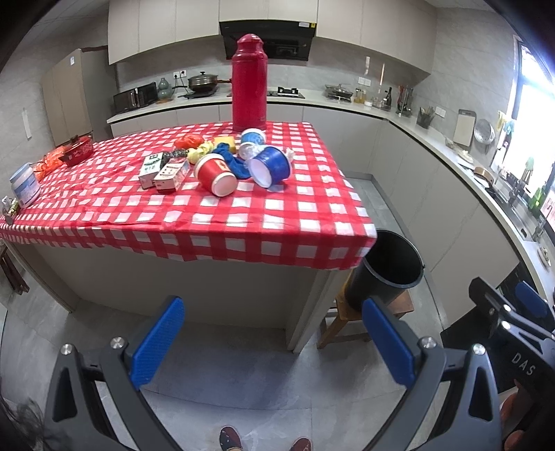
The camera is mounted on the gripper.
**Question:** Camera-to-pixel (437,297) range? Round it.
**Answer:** 111 centimetres, roughly.

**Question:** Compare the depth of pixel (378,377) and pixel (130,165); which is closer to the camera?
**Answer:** It looks like pixel (130,165) is nearer.

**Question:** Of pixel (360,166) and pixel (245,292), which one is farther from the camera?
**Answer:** Pixel (360,166) is deeper.

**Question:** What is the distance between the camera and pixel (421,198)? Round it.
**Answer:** Roughly 132 centimetres.

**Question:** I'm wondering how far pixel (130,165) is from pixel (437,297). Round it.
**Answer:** They're about 183 centimetres apart.

